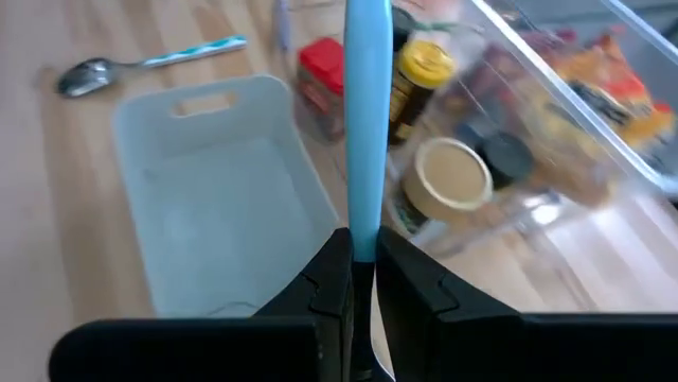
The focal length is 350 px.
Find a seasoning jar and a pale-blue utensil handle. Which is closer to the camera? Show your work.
Seasoning jar: pixel (321, 56), depth: about 32.6 cm
Pale-blue utensil handle: pixel (234, 42), depth: about 42.1 cm
Depths: 32.6 < 42.1
Closer: seasoning jar
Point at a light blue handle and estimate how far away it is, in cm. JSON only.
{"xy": [363, 191], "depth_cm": 9.3}
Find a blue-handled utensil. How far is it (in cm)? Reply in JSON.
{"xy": [95, 73], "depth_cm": 35.7}
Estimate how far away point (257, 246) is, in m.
0.313
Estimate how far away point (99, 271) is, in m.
0.278
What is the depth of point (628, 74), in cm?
33.6
